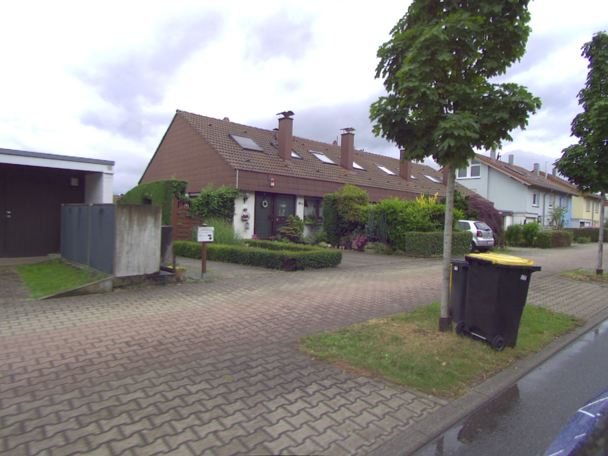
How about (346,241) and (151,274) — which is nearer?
(151,274)

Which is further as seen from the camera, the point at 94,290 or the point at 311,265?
the point at 311,265

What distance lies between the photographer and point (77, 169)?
9.03 m

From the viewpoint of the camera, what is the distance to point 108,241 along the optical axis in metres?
6.54

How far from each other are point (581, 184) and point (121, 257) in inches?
471

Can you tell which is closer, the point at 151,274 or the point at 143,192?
the point at 151,274

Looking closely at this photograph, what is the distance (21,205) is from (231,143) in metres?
9.58

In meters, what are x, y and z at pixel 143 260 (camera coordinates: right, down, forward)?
(-2.91, 0.58, 6.74)

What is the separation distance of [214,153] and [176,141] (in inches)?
164

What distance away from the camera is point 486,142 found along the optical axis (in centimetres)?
508

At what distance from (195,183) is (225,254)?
735 centimetres

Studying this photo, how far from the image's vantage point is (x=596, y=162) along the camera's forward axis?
1046 centimetres

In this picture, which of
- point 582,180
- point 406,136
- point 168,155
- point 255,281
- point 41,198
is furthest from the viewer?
point 168,155

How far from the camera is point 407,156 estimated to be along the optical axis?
538 cm

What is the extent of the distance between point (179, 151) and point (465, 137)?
1648 cm

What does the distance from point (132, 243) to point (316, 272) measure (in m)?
4.24

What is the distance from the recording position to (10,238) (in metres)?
8.90

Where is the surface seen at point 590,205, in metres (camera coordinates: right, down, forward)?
(37.42, -2.85, 51.07)

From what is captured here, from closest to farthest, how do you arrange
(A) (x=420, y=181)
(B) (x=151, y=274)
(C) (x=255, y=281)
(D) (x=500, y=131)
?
(D) (x=500, y=131) < (B) (x=151, y=274) < (C) (x=255, y=281) < (A) (x=420, y=181)

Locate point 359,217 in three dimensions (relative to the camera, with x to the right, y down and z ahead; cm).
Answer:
(225, -42, 1551)

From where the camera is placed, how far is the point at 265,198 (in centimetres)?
1597

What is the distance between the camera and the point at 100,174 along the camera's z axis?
9.26 meters

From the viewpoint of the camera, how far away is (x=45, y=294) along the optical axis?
19.1 feet
